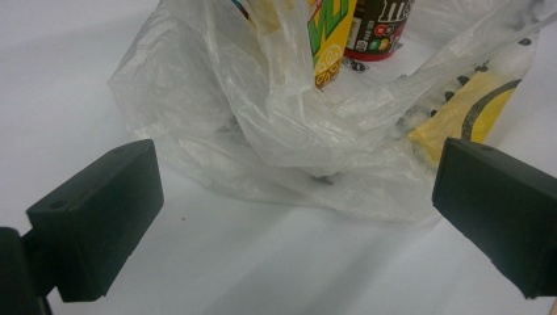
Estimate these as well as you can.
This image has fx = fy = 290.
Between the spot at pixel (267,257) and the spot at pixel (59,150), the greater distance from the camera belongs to the spot at pixel (59,150).
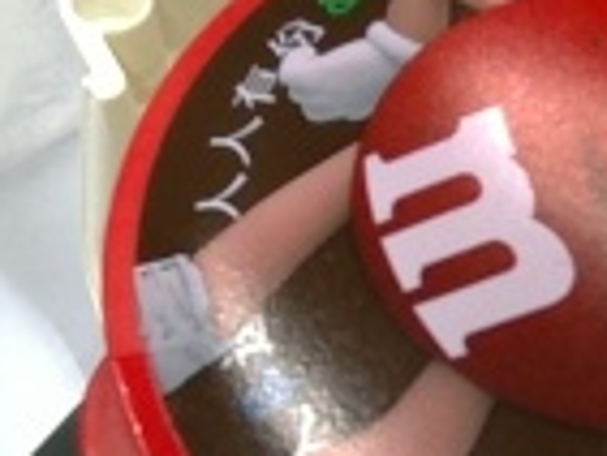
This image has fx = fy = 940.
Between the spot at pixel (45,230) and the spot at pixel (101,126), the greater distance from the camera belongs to the spot at pixel (45,230).
